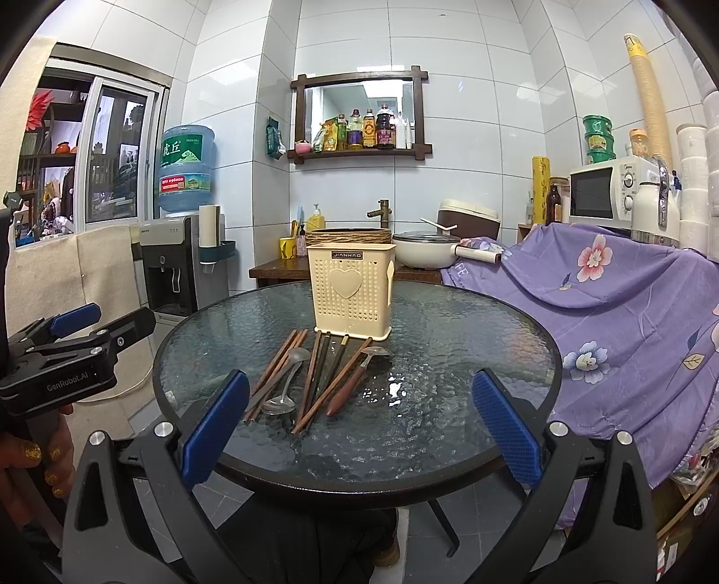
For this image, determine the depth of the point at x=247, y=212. The camera is 1.134 meters from the point at x=247, y=212.
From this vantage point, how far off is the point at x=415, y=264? It's about 1.048 meters away.
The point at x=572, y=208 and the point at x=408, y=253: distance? Somewhere around 0.767 meters.
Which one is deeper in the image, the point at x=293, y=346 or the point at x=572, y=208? Farther: the point at x=572, y=208
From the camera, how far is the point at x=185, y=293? About 0.981 meters.
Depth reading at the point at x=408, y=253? Roughly 1.044 meters from the viewpoint.
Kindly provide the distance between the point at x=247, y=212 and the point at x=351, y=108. Approximately 0.827 meters.
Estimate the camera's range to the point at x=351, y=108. Maybe 1.310 meters.
